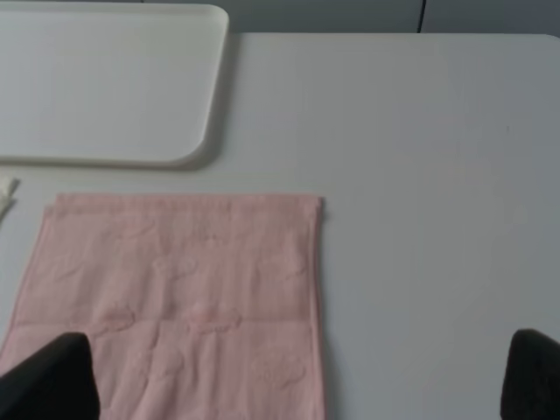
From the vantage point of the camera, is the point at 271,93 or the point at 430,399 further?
the point at 271,93

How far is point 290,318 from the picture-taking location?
1.338 ft

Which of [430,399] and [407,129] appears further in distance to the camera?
[407,129]

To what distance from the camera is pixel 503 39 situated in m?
0.605

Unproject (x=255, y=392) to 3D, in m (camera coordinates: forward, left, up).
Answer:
(0.375, 0.018, -0.126)

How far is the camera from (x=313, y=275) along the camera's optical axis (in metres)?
0.431

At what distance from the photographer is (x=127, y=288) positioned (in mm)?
425

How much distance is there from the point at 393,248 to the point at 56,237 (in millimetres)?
284

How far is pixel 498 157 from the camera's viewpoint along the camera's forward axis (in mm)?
506

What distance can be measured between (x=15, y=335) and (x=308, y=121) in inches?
12.63

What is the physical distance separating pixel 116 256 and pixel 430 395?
0.265 meters

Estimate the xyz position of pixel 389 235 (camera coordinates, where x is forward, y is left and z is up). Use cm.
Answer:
(45.4, -9.2, -2.0)

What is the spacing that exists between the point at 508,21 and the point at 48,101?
1.796ft

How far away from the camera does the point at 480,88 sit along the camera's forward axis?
22.04 inches

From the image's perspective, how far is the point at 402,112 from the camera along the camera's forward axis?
542 millimetres

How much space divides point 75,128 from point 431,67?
1.241ft

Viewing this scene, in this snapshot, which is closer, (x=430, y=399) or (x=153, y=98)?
(x=430, y=399)

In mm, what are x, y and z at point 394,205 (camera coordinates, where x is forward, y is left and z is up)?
(473, -100, 7)

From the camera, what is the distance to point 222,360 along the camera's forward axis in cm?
38.8

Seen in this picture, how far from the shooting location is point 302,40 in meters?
0.619

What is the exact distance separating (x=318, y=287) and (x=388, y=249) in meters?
0.070
